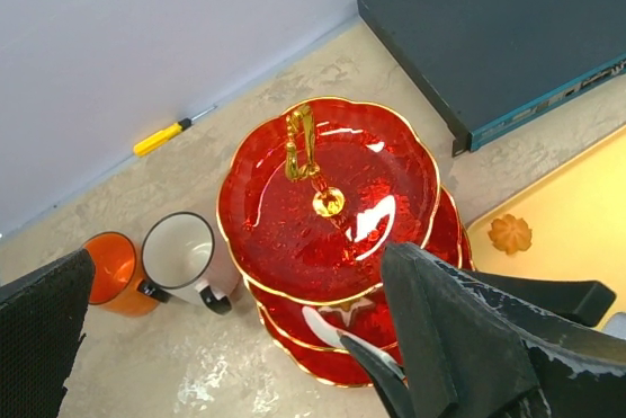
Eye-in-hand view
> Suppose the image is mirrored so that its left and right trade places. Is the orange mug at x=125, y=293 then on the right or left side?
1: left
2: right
2
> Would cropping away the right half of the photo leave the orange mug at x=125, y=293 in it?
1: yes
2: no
1
